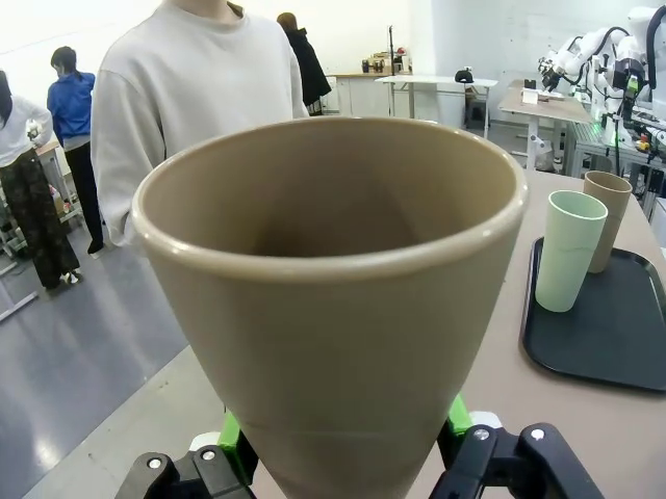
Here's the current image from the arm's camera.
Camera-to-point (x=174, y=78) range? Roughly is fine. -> 0.50 m
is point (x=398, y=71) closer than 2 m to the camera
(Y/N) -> N
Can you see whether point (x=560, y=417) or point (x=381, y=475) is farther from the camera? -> point (x=560, y=417)
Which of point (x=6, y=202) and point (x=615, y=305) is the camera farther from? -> point (x=6, y=202)
